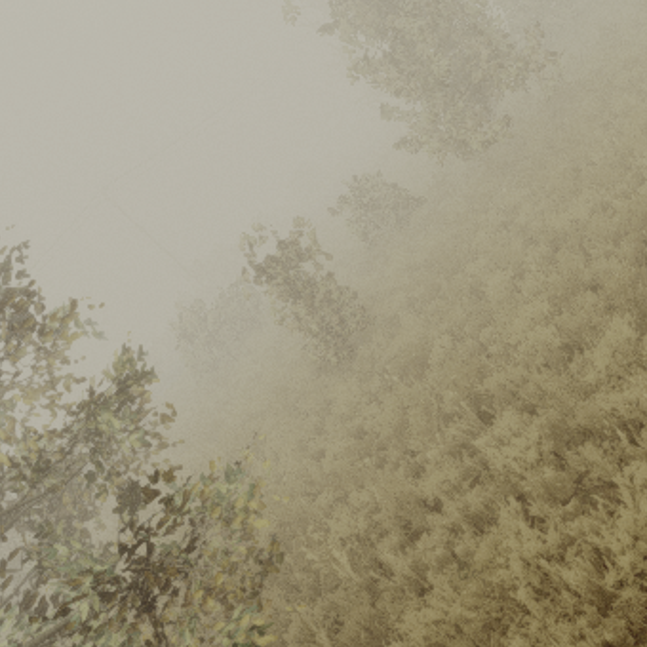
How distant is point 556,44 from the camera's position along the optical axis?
711 inches

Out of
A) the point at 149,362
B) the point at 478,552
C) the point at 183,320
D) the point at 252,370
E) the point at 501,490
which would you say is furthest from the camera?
the point at 149,362

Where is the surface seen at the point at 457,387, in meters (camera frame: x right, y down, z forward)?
(1.63, 0.77, 7.59)

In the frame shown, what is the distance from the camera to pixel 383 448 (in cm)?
874

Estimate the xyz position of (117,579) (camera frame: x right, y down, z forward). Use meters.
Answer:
(-1.85, 2.27, 5.48)

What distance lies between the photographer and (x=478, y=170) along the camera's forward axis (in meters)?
14.8

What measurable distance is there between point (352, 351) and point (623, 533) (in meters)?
7.83

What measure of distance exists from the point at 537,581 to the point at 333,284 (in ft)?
24.7

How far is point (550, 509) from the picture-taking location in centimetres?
530

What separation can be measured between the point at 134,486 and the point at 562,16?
65.4 ft

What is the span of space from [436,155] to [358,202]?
11.5ft

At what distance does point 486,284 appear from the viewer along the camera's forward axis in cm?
968

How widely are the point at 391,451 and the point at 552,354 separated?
98.8 inches

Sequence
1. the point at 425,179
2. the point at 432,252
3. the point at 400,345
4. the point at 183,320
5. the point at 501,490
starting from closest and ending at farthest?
the point at 501,490, the point at 400,345, the point at 432,252, the point at 425,179, the point at 183,320

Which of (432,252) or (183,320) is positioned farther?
(183,320)

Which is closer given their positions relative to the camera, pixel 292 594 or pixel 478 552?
pixel 478 552

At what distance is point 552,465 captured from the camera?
5.71 meters

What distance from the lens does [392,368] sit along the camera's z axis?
10.0 metres

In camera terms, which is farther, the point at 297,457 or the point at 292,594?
the point at 297,457

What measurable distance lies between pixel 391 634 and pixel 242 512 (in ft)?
5.61

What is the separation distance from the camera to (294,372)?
1395 centimetres

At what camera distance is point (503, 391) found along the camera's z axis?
22.5 ft

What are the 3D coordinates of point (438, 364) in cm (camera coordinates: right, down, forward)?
(163, 57, 882)
